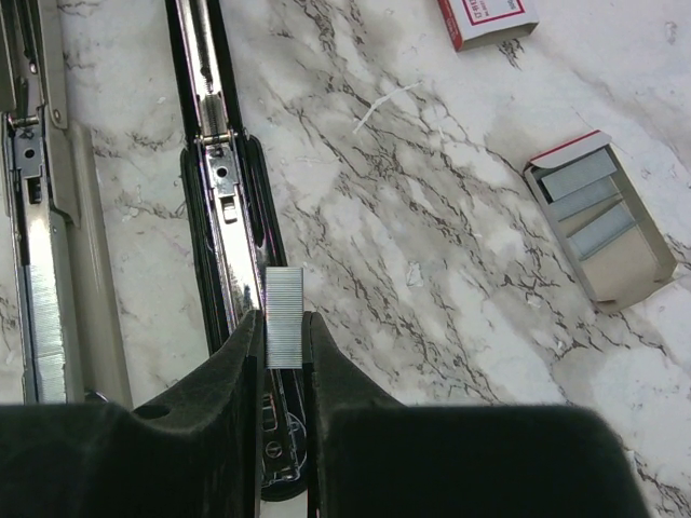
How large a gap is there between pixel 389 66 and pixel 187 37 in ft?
0.311

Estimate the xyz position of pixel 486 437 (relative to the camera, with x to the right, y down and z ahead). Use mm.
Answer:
(10, 12, 34)

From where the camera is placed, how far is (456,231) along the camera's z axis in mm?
221

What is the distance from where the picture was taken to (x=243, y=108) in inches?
8.56

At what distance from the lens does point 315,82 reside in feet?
0.732

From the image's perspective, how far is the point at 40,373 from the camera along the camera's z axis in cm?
16.4

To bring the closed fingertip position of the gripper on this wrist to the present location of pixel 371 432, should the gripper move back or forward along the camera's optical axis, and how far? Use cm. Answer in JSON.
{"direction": "back", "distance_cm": 11.5}

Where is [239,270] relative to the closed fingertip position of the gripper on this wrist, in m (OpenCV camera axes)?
(-0.023, -0.015, 0.031)

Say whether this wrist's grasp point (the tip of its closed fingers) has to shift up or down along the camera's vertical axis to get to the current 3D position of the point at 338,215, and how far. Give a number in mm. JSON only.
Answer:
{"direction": "up", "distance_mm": 40}

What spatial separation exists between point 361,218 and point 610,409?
140 millimetres

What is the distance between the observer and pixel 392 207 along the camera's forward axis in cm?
21.9

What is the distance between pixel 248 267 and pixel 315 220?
0.152ft

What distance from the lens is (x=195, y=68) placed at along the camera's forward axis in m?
0.192

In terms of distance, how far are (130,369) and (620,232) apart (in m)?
0.228

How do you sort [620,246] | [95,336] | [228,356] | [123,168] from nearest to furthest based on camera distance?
1. [228,356]
2. [95,336]
3. [123,168]
4. [620,246]

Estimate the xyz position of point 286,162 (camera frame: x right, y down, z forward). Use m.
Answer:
(-0.028, -0.045, 0.216)

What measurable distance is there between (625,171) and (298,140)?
15.0 centimetres

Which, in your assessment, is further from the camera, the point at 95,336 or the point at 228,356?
the point at 95,336

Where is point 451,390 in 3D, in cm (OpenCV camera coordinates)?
(4.6, 5.8, 21.0)

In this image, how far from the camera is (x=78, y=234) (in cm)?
19.0

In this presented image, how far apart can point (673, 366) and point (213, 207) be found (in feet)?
0.708

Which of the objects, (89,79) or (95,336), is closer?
(95,336)

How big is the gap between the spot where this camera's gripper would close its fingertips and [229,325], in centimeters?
4.2

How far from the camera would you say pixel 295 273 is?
0.150 m

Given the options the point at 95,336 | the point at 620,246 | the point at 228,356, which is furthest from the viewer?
the point at 620,246

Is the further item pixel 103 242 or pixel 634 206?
pixel 634 206

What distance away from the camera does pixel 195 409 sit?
0.071 m
